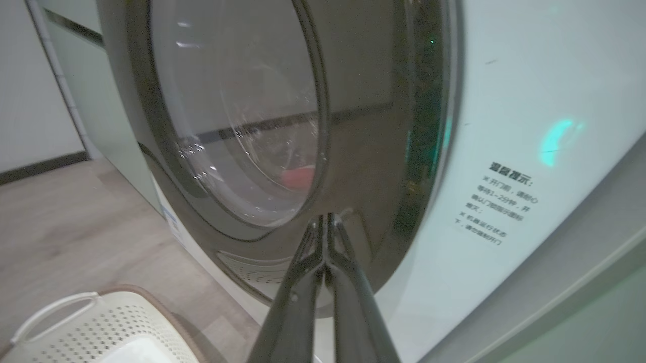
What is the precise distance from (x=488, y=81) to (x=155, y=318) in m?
0.623

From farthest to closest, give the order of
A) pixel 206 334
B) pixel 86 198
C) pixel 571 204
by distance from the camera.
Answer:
1. pixel 86 198
2. pixel 206 334
3. pixel 571 204

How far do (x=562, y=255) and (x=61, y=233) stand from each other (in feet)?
3.514

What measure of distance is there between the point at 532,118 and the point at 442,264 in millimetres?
112

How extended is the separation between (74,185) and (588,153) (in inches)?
49.73

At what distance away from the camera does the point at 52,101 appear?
0.848 metres

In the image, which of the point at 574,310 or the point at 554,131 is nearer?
the point at 554,131

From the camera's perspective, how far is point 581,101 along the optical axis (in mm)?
107

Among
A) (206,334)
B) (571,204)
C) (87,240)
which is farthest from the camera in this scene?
(87,240)

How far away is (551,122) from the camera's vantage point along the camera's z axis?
116 millimetres

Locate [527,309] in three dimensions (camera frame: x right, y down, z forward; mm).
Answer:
(143, 89, 167)

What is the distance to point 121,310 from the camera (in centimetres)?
44.5

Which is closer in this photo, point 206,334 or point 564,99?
point 564,99

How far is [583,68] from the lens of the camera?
102mm

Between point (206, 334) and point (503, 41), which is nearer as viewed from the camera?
point (503, 41)

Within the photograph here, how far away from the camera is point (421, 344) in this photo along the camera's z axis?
228 millimetres

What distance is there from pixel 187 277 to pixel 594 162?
77.7 cm

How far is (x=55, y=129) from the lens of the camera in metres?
0.854

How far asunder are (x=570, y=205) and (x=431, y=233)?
0.254 ft

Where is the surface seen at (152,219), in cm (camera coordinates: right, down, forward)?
(-55.9, 11.9, 79.0)

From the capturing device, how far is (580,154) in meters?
0.114

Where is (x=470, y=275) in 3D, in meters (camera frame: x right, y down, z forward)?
(0.103, 0.065, 0.172)

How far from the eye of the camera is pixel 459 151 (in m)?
0.144
